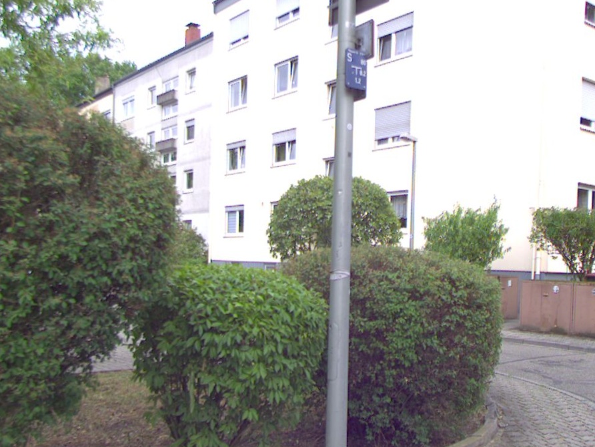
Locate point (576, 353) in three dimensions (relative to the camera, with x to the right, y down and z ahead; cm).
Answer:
(478, 214, 1109)

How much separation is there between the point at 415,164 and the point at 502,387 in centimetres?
1045

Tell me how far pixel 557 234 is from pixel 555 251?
366cm

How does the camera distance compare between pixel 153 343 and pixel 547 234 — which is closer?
pixel 153 343

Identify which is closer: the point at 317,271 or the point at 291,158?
the point at 317,271

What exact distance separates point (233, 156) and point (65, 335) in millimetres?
28641

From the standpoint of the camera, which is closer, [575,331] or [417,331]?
[417,331]

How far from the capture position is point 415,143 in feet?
56.0

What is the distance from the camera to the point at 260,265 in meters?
4.32

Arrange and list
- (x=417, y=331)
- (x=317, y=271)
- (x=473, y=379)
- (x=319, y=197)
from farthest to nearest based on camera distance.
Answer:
1. (x=319, y=197)
2. (x=473, y=379)
3. (x=317, y=271)
4. (x=417, y=331)

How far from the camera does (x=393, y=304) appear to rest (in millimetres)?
4304

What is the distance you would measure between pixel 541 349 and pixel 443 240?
5.53 m

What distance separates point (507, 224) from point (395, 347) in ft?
49.0

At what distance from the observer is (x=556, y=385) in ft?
26.0

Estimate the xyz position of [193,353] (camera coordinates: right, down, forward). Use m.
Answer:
(-0.59, 0.71, 3.71)

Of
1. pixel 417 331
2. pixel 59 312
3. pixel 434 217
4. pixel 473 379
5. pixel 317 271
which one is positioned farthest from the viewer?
pixel 434 217

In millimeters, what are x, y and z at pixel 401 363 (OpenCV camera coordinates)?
(722, 929, 4494)

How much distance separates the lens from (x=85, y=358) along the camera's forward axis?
3089 mm

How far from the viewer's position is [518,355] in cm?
1051

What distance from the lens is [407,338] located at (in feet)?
14.1

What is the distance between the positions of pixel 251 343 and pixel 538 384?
5.14 m

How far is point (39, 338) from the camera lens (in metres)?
2.67

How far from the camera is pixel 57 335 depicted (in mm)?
2714
